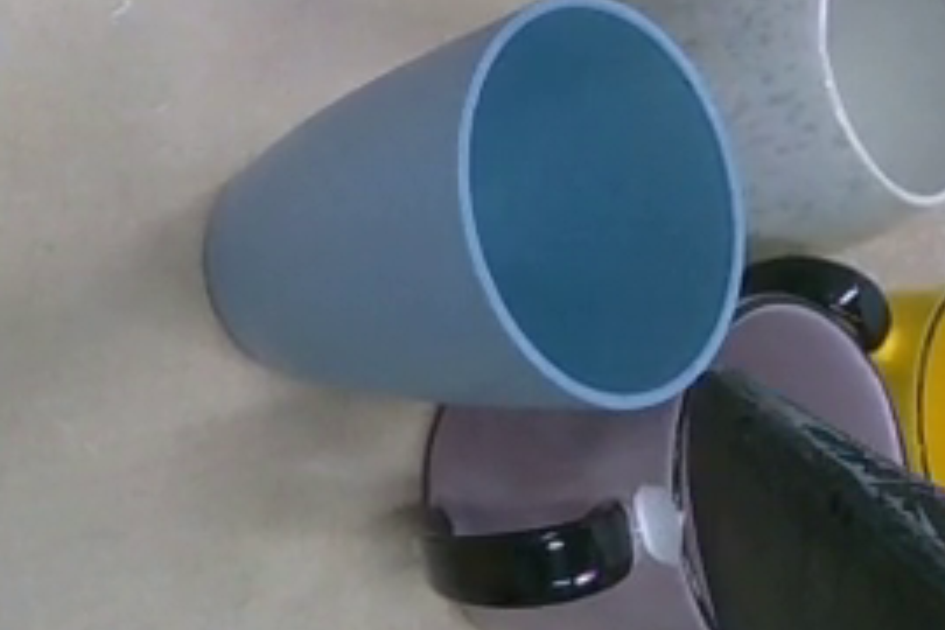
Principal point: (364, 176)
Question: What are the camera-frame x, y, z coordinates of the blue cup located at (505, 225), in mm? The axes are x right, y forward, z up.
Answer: 33, 320, -12

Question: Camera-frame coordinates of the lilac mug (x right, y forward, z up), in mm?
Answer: 40, 275, -72

